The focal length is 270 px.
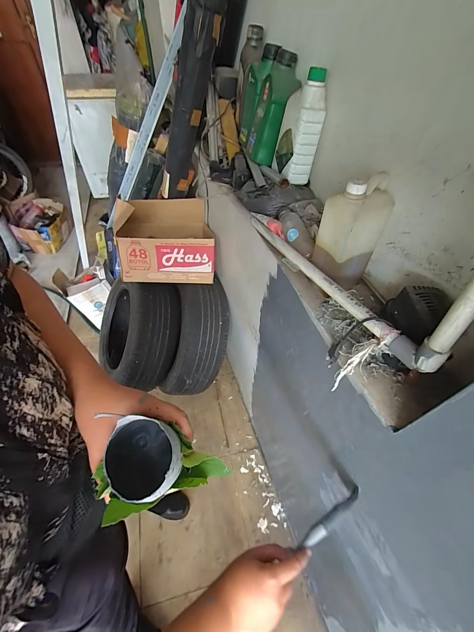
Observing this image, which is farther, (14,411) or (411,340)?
(411,340)

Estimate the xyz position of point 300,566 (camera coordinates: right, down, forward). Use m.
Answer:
(0.094, 0.369, 0.404)

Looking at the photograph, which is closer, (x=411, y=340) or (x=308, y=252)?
(x=411, y=340)

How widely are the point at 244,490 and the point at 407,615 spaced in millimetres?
771

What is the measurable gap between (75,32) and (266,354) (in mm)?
2619

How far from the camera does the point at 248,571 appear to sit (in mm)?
393

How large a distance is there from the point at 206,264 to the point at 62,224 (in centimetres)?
147.6

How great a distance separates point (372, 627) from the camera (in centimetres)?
59.7

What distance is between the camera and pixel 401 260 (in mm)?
480

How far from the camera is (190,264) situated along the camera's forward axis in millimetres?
1058

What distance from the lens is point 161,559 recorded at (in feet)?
3.281

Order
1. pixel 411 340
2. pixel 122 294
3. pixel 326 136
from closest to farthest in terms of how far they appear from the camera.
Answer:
pixel 411 340 < pixel 326 136 < pixel 122 294

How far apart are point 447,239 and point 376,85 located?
0.328 meters

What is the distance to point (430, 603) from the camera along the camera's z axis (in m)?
0.391

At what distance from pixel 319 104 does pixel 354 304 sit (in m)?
0.435

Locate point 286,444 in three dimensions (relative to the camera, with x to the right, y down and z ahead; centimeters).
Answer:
(21.7, 56.1, 120.0)

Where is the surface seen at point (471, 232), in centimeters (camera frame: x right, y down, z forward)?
(31.8, -11.3, 37.2)

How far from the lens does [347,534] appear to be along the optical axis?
0.604 m

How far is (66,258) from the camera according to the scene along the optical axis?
1910 mm

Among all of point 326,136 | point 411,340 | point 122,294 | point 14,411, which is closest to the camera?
point 14,411

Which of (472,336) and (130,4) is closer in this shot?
(472,336)

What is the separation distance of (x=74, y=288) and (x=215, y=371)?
2.750ft

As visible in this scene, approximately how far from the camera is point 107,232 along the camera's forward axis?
1458mm
